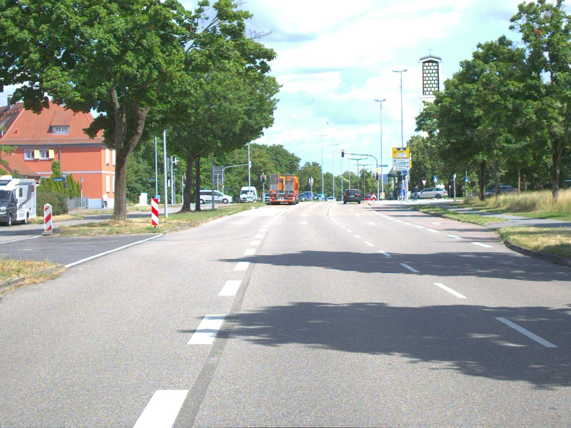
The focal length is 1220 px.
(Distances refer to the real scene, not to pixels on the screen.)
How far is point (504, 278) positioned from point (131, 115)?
104 feet

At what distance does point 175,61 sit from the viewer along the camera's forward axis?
47.7 m

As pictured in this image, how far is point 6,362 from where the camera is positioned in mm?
11613

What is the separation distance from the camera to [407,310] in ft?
54.9

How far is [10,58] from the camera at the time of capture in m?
53.5

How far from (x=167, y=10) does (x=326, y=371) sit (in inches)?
1462

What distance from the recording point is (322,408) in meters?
9.04

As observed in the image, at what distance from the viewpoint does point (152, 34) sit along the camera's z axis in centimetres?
4700

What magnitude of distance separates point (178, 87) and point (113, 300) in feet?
99.1

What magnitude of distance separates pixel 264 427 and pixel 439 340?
5313 millimetres

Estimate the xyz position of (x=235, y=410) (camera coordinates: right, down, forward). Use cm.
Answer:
(-37, 143, 897)

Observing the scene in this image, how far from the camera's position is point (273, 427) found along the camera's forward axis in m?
8.36

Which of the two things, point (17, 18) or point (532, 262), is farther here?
point (17, 18)

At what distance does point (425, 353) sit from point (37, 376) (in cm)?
385

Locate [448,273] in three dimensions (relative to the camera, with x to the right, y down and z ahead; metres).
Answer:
(3.27, 1.19, 24.49)

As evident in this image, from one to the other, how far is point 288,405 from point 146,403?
3.56 feet

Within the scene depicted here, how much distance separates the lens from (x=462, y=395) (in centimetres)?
975

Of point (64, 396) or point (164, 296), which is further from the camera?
point (164, 296)

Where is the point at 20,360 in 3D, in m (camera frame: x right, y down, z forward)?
(-2.54, 1.39, 11.72)

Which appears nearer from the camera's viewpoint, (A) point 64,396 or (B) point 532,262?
(A) point 64,396

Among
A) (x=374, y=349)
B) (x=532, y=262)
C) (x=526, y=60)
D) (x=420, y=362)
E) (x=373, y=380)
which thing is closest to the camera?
(x=373, y=380)

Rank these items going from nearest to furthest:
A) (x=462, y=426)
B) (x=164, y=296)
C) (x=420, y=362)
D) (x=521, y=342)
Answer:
(x=462, y=426)
(x=420, y=362)
(x=521, y=342)
(x=164, y=296)

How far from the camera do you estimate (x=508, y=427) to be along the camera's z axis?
8.36m
